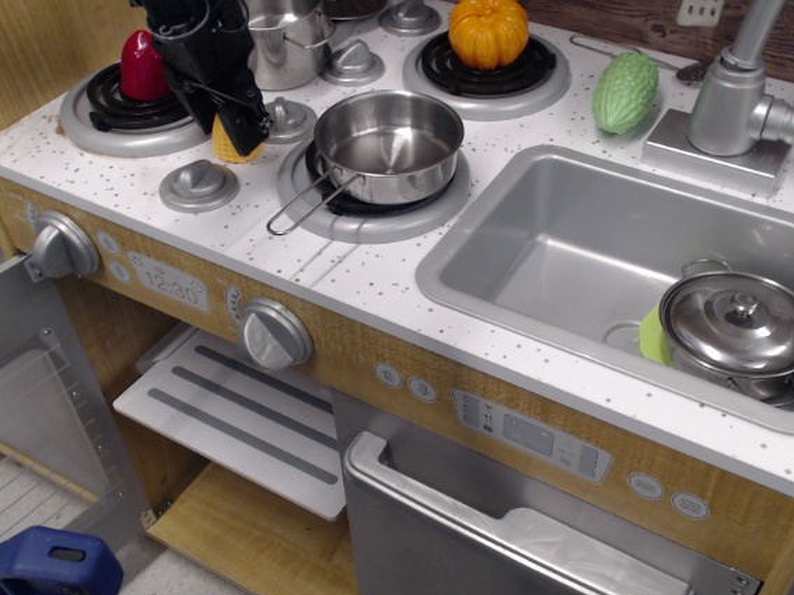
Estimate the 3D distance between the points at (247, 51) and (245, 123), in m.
0.05
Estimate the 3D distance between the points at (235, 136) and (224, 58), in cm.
5.2
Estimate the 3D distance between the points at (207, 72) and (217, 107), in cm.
7.5
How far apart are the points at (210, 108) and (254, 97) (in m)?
0.09
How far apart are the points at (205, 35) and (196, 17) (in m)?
0.02
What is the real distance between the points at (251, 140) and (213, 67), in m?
0.06
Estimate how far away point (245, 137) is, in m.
0.58
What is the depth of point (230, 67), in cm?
56.1
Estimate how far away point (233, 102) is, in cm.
56.1
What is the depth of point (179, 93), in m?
0.59
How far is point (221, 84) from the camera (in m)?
0.56
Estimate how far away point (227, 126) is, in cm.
57.6
